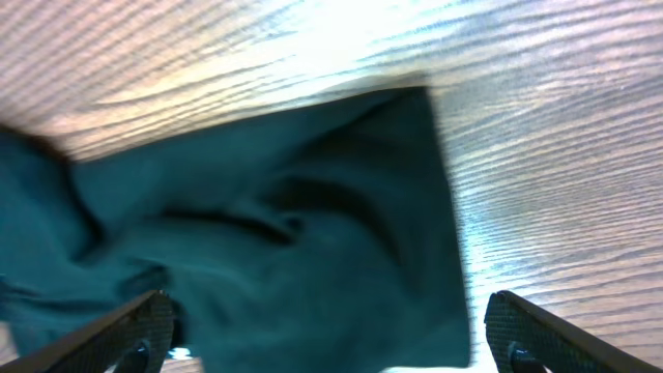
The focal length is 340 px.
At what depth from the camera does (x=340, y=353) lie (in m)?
0.247

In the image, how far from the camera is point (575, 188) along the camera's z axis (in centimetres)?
17.8

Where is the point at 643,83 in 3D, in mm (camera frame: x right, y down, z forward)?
(147, -47, 155)

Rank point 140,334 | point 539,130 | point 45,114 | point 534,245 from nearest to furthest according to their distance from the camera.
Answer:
point 140,334 → point 539,130 → point 534,245 → point 45,114

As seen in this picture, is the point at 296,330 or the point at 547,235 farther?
the point at 296,330

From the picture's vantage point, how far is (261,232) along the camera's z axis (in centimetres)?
21.9

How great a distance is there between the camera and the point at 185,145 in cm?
21.3

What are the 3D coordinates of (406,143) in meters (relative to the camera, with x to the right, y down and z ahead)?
(0.044, -0.023, 0.187)

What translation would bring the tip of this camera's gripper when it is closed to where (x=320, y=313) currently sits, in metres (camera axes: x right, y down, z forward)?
(-0.005, 0.055, 0.140)

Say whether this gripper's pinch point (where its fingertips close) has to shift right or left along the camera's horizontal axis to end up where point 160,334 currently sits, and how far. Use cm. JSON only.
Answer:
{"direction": "left", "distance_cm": 4.4}

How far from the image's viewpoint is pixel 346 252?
0.213m

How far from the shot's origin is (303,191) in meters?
0.205

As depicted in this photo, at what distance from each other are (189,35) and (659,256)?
28.8cm

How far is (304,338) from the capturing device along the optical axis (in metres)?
0.246

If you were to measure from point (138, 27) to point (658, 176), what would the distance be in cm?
29.2

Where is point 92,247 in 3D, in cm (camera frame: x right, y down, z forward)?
(-17.5, 4.6, 24.7)

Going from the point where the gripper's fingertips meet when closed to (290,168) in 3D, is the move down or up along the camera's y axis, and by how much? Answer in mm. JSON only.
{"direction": "up", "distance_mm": 45}

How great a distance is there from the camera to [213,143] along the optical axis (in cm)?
20.8

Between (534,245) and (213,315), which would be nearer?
(534,245)

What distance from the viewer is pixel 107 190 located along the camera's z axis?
234 millimetres

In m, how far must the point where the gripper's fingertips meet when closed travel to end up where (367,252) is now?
0.119

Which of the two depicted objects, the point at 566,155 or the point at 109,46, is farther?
the point at 109,46

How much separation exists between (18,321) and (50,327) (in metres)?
0.031

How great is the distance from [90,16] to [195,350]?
0.809ft

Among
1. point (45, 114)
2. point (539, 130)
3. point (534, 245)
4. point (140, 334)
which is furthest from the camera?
point (45, 114)

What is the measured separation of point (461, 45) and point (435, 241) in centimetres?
11.1

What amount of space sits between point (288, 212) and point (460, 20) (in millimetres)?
140
